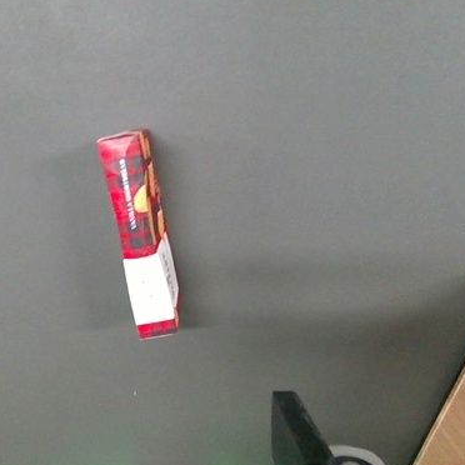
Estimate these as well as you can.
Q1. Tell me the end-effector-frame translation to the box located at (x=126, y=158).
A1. left by 2.0 centimeters, up by 7.9 centimeters, forward by 31.7 centimeters

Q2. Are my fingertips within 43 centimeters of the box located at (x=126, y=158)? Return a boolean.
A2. true

